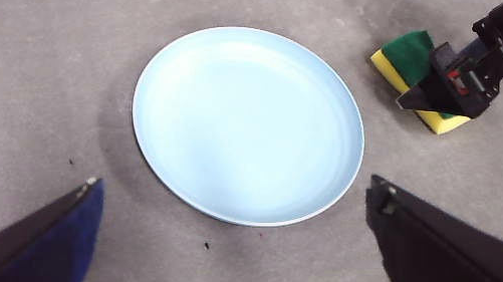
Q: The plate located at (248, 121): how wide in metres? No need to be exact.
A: 0.20
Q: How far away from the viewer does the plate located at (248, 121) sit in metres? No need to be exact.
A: 0.41
